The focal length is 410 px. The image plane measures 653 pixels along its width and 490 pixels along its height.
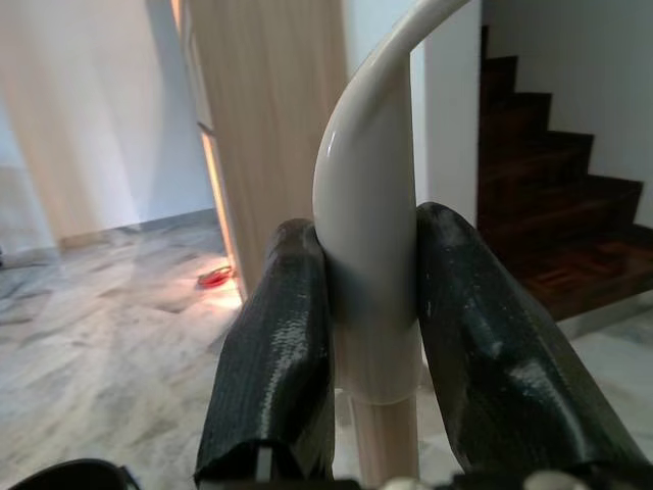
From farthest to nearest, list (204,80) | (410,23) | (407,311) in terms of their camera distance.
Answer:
(204,80)
(407,311)
(410,23)

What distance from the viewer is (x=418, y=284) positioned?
0.276 feet

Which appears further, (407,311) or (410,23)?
(407,311)

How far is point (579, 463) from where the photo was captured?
3.20 inches

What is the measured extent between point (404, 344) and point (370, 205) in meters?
0.034

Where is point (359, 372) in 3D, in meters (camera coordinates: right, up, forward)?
(0.008, -0.031, 0.094)

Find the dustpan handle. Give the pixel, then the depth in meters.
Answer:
(369,255), 0.079 meters

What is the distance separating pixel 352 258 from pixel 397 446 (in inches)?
2.30

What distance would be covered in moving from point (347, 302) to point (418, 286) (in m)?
0.015

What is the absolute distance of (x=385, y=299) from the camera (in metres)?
0.083

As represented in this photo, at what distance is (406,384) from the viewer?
0.317 feet

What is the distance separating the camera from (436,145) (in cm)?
94.3

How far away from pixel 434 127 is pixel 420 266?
0.914 meters

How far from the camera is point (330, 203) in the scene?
77mm

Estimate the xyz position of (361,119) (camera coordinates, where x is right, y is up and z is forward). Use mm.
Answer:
(6, 20, 69)

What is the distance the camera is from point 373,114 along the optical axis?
0.226ft

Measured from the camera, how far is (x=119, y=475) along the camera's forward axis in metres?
0.818

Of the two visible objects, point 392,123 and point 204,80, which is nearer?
point 392,123
